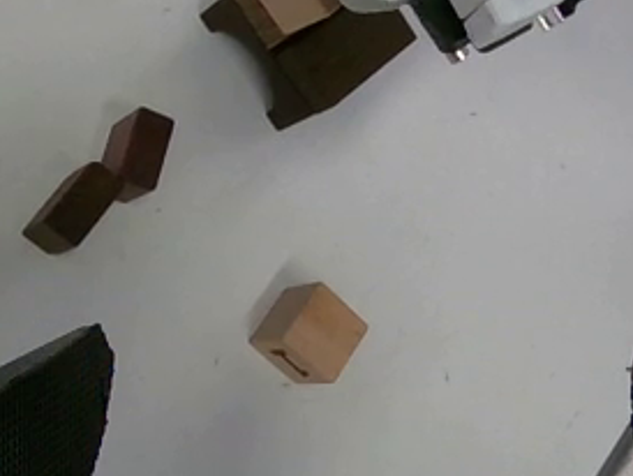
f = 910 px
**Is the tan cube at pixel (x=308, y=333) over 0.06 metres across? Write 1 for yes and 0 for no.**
0

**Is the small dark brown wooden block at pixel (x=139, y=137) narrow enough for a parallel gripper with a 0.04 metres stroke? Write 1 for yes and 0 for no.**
1

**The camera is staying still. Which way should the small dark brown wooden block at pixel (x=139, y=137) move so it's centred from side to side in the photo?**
right

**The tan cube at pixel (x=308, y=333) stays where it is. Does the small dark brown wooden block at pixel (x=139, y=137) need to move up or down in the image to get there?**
down

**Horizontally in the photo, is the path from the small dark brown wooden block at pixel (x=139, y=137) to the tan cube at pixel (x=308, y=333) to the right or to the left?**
right

